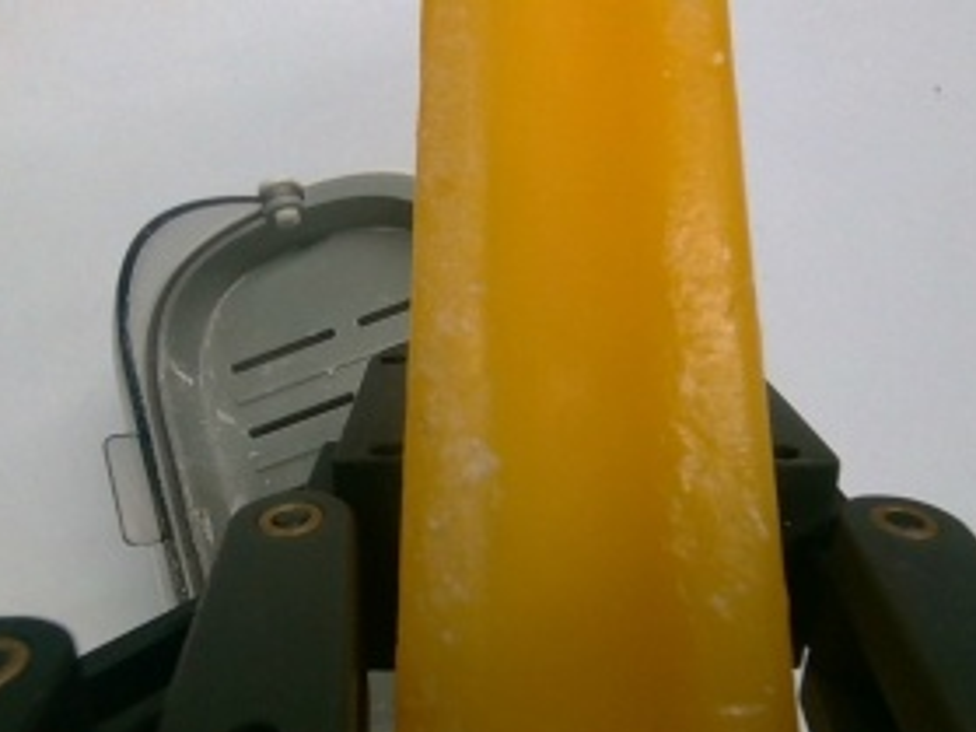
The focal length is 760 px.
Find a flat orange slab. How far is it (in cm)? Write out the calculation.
Location: (575, 436)
Opposite edges: (407, 420), (767, 420)
Apparent size = 767 - 407 = 360 px
True size ≈ 3.6 cm
Distance = focal length × true size / apparent size = 760 × 3.6 / 360 = 7.6 cm
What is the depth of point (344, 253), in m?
0.180
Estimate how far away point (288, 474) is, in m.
0.170
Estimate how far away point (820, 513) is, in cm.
8.3
